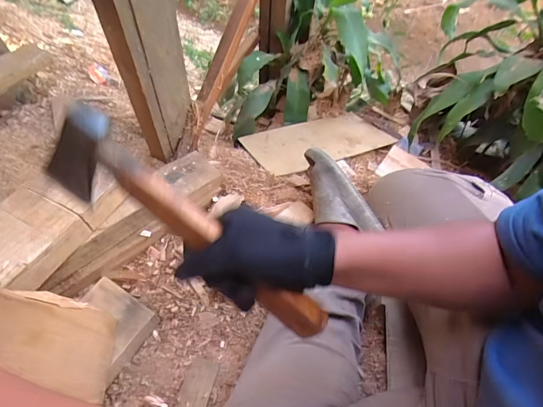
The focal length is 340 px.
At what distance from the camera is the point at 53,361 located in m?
0.382

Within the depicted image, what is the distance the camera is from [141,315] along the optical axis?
55.1 centimetres

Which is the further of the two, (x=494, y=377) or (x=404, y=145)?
(x=404, y=145)

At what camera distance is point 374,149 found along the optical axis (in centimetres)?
93.1

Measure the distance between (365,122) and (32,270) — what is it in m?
0.900

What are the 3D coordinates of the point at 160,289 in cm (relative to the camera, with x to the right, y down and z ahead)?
(-19.5, 15.2, 60.3)

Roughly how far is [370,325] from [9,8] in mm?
1635

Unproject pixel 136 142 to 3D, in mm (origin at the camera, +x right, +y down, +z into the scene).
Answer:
(-342, -153, 864)

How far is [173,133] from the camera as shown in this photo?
0.721 metres

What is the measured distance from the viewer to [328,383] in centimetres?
43.6

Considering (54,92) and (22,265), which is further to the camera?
(54,92)

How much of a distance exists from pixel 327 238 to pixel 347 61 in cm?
83.4

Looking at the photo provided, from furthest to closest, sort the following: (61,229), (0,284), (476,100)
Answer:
(476,100) > (61,229) > (0,284)

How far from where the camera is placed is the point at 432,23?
2312mm

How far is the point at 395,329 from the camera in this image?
59.2 cm

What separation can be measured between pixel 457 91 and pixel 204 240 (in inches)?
28.30

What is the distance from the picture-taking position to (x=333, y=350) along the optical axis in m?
0.464

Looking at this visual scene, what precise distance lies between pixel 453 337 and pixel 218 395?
349 mm

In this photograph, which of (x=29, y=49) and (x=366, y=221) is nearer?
(x=366, y=221)

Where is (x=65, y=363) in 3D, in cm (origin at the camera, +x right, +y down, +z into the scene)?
(-24.1, 18.6, 40.0)

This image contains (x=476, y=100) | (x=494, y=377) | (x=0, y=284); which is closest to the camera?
(x=494, y=377)

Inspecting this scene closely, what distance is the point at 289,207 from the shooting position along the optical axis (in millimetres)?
707

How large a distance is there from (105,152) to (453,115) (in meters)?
0.761
